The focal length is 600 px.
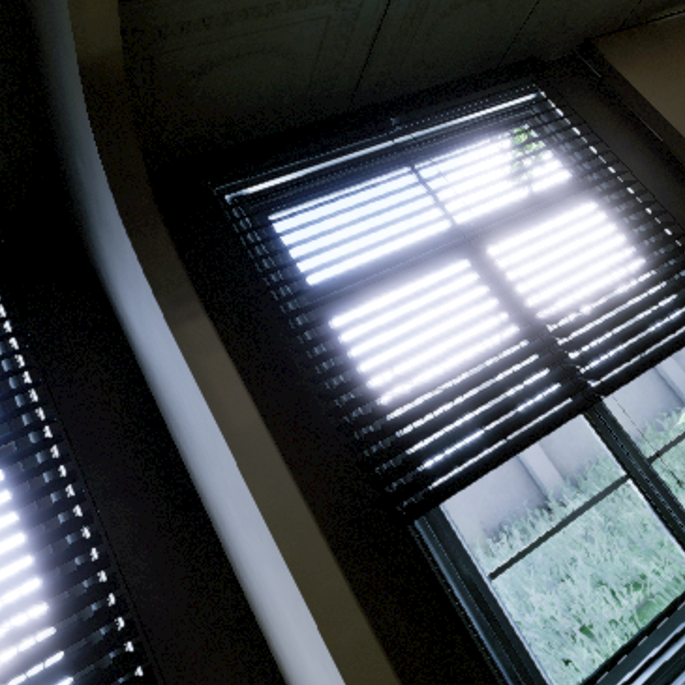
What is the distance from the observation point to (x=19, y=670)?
1681mm

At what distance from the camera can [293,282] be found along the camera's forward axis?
2.43 metres

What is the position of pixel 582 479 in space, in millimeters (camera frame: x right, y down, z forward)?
(3299, 1840, 9101)

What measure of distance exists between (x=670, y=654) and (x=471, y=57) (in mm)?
2630

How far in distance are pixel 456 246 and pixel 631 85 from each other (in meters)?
1.73

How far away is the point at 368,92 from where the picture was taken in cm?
277

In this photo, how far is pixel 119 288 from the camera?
186 centimetres

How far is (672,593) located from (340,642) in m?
4.07

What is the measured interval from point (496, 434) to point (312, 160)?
142 cm

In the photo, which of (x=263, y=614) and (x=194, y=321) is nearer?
(x=194, y=321)

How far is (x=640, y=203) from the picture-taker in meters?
3.16

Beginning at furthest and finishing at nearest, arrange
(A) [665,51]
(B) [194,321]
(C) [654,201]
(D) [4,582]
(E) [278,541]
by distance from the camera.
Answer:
(A) [665,51] > (C) [654,201] > (D) [4,582] > (B) [194,321] > (E) [278,541]

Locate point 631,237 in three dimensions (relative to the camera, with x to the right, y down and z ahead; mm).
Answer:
(1396, -537, 3064)

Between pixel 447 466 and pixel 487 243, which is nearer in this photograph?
pixel 447 466

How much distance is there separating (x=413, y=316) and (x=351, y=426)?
544mm

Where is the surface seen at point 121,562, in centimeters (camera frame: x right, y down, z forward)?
(-70, 68, 191)

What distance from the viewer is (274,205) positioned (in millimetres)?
2530

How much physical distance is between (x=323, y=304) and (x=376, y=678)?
139 centimetres

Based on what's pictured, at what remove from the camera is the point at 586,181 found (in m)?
3.22

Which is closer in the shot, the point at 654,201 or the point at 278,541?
the point at 278,541

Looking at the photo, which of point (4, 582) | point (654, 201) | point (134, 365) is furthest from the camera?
point (654, 201)

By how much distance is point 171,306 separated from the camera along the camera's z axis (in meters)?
1.42

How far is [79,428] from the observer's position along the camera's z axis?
2013 millimetres
